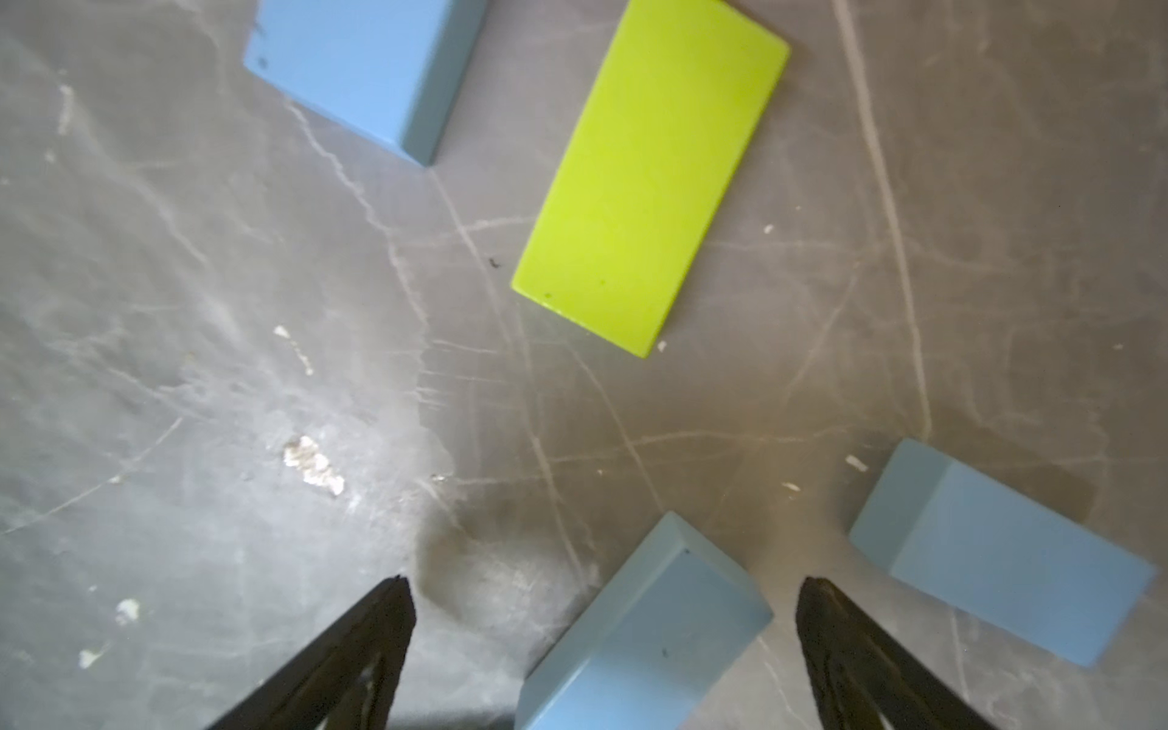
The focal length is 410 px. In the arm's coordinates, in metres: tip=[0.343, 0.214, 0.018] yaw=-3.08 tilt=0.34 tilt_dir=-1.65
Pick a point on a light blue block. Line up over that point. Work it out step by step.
Light blue block: at (651, 626)
Going straight down, the gripper lands at: (598, 596)
Offset right in the picture ≈ 0.012 m
Offset up in the picture ≈ -0.003 m
Picture right, in the arm's axes = (cos(yaw), sin(yaw)) = (cos(-3.08), sin(-3.08)) = (-0.998, -0.062)
Picture up, in the arm's axes = (-sin(yaw), cos(yaw)) = (0.062, -0.998)
Move = offset right × picture right + offset up × picture up = 0.012 × (-0.998, -0.062) + (-0.003) × (0.062, -0.998) = (-0.012, 0.002) m
Goal = tip + move = (0.343, 0.214) + (-0.012, 0.002) = (0.331, 0.216) m
Length of the move = √((-0.012)² + 0.002²) = 0.012 m
Lined up to begin with (within 0.02 m)? 0.012 < 0.02, so yes
